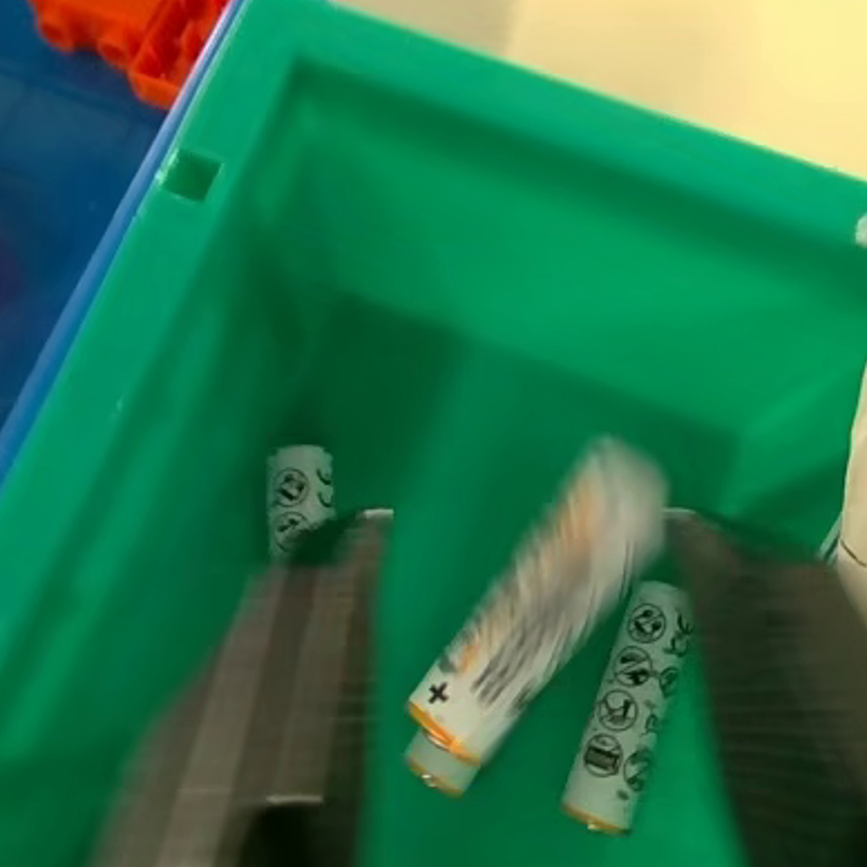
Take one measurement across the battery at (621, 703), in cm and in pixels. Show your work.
Actual size ≈ 1.2 cm
Edge pixels: (597, 695), (661, 716)
Size in pixels = √((661 - 597)² + (716 - 695)²) = 67 px
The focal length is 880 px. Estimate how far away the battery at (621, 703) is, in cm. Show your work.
Distance = focal length × actual size / size in pixels = 880 × 1.2 / 67 = 15.8 cm
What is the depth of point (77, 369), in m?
0.109
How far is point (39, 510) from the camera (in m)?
0.104
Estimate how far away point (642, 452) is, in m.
0.176
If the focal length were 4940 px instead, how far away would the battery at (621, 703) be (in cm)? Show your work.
Distance = focal length × actual size / size in pixels = 4940 × 1.2 / 67 = 88.5 cm
